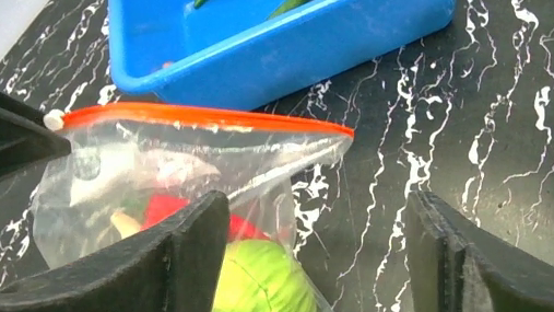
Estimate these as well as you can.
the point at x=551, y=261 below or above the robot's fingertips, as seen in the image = below
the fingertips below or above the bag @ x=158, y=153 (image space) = below
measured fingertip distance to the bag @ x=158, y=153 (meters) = 0.22
